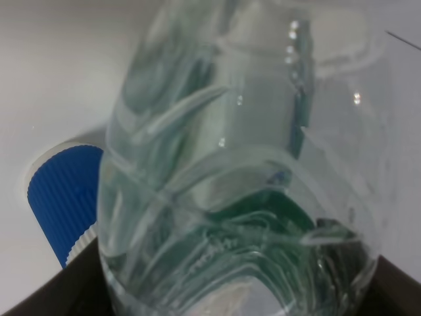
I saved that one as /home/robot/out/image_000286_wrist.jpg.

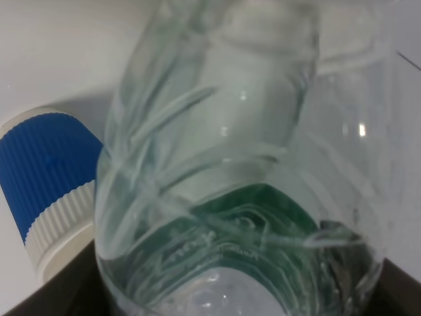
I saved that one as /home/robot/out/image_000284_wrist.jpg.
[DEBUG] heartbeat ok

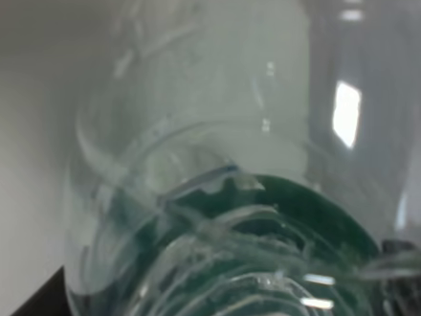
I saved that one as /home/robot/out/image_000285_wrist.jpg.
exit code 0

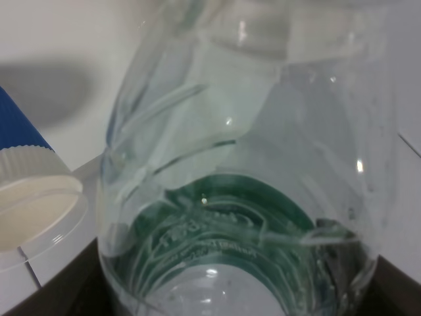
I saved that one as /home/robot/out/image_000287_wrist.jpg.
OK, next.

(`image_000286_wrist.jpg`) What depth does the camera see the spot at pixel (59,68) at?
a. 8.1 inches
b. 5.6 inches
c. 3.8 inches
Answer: a
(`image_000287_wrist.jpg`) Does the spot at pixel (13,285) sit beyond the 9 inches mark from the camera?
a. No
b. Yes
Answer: b
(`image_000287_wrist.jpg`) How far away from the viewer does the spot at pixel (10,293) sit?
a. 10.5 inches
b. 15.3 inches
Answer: b
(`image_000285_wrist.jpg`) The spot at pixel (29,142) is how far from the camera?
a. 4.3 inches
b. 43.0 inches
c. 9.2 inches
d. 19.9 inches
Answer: c
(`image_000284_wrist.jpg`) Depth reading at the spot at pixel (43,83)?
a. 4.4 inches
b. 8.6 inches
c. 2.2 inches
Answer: b
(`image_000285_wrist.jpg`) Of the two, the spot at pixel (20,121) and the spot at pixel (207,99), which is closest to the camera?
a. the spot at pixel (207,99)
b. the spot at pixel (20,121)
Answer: b
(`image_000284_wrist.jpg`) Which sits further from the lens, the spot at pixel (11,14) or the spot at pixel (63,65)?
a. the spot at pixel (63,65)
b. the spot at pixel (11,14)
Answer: a
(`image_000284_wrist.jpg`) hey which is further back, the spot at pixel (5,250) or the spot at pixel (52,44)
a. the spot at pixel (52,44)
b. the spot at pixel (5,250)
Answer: b
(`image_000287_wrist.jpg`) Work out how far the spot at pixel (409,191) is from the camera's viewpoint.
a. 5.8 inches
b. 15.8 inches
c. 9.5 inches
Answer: b
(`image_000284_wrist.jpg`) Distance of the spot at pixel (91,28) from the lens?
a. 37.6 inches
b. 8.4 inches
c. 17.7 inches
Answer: b
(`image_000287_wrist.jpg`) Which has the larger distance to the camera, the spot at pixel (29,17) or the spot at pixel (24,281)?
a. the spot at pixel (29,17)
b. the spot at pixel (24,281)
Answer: b
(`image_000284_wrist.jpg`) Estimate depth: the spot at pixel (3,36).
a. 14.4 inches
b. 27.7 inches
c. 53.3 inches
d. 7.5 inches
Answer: d
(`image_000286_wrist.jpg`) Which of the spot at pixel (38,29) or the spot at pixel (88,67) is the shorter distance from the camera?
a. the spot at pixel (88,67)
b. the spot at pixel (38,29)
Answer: b
